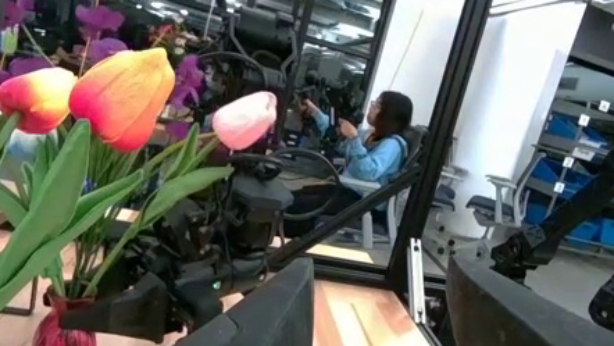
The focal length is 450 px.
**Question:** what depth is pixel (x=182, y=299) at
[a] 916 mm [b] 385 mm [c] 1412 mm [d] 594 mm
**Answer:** b

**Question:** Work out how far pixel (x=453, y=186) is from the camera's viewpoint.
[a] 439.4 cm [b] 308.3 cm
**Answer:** a

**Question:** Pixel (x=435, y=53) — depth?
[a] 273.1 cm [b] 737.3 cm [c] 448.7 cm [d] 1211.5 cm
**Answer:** c

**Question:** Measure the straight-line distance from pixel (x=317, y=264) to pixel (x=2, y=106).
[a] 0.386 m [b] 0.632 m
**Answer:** b

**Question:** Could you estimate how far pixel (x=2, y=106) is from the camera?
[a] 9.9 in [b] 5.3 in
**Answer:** a

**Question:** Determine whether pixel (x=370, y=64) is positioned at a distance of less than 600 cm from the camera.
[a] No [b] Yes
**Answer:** b

